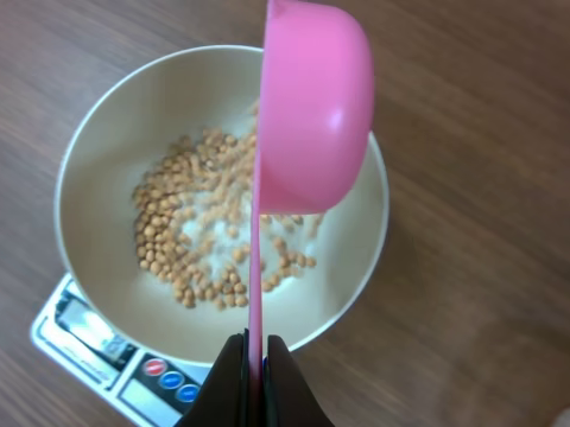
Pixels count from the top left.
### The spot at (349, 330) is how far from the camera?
~280 mm.

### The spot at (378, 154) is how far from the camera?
~198 mm.

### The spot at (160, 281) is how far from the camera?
~231 mm.

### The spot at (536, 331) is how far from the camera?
~287 mm.

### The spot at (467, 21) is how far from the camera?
~343 mm.

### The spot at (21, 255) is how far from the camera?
~280 mm.

